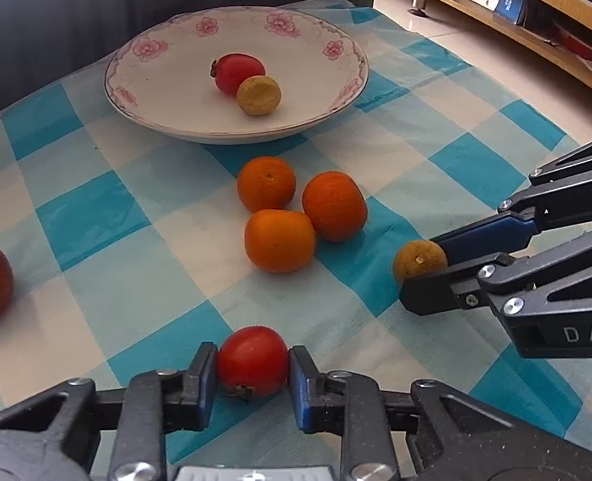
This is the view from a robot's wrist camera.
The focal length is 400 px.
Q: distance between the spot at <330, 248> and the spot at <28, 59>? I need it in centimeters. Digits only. 26.1
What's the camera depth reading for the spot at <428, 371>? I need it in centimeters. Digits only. 16.5
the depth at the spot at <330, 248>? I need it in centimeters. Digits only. 20.1
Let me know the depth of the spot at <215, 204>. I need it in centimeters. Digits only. 21.3
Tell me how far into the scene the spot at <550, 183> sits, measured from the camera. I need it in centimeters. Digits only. 15.4
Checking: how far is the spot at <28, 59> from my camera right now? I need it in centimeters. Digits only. 23.3
